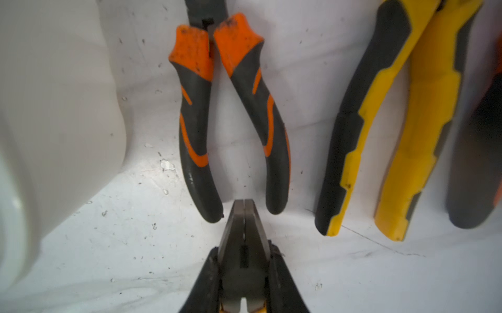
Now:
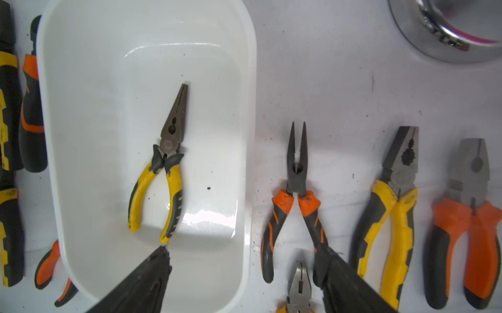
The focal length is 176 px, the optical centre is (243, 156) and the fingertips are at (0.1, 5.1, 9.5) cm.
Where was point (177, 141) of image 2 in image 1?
out of view
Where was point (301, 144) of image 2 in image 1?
out of view
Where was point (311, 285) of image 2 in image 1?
[265, 221]
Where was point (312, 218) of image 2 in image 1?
[247, 75]
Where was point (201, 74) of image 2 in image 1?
out of view
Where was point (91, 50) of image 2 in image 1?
out of view
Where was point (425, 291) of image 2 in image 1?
[446, 203]
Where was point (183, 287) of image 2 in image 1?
out of view
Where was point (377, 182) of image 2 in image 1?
out of view
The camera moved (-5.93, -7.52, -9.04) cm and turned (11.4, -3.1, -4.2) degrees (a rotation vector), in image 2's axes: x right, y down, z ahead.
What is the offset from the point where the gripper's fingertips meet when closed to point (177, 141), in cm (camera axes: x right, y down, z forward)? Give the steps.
Match in image 1: out of view, so can't triangulate
Estimated depth ~ 18.4 cm
Right of the camera = (x - centre x) * depth / focal length = (177 - 243) * 18.4 / 176 = -6.9 cm
Down from the camera = (y - centre y) * depth / focal length = (141 - 156) * 18.4 / 176 = -1.6 cm
Offset = (right, down, depth) - fingertips = (-6.9, -1.6, 18.4) - (0.1, 5.1, 9.5) = (-7.0, -6.7, 8.9) cm
Between the fingers? no
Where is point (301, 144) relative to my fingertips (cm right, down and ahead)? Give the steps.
Match in image 1: out of view, so can't triangulate
Estimated depth ~ 17.4 cm
Right of the camera = (x - centre x) * depth / focal length = (301 - 243) * 17.4 / 176 = 5.7 cm
Down from the camera = (y - centre y) * depth / focal length = (144 - 156) * 17.4 / 176 = -1.2 cm
Offset = (right, down, depth) - fingertips = (5.7, -1.2, 17.4) - (0.1, 5.1, 9.5) = (5.6, -6.3, 7.9) cm
Between the fingers? no
